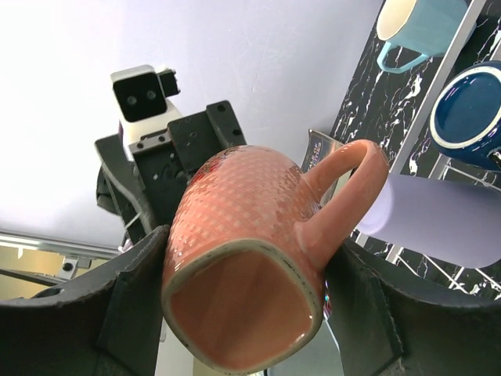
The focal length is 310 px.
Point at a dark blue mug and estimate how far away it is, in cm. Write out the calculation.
Position in the image: (465, 117)
Edges: (465, 70), (465, 162)
Apparent size = 162 - 70 = 92 px
Real size ≈ 8.1 cm
Depth = focal length × real size / apparent size = 310 × 8.1 / 92 = 27.3 cm
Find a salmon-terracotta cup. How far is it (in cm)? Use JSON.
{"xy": [253, 240], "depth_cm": 9.7}
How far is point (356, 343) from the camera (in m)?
0.091
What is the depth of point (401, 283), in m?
0.077
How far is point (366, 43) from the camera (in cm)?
70.0
